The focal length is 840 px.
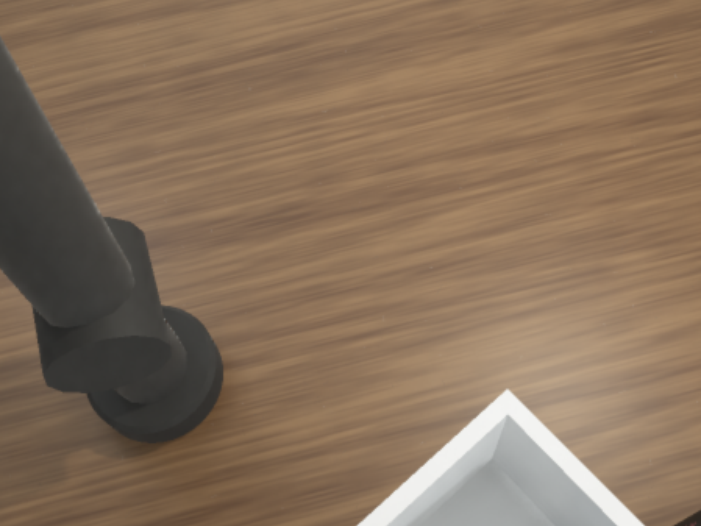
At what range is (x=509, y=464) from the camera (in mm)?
577

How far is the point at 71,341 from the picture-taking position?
0.47 metres

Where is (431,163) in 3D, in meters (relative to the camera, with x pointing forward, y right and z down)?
(0.720, 0.069, -0.085)

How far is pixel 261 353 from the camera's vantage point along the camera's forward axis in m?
0.66

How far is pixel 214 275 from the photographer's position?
0.69m

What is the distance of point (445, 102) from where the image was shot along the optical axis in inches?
29.39

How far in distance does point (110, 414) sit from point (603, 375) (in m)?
0.36

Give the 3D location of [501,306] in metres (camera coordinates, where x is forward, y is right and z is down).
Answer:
(0.660, 0.117, 0.034)

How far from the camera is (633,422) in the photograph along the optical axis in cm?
61.6

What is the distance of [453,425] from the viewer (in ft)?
2.04

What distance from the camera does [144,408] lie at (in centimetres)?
60.7

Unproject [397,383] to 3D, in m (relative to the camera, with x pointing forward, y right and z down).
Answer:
(0.639, 0.035, 0.090)

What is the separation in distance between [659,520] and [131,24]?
62.9 centimetres

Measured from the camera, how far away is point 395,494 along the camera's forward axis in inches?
19.19
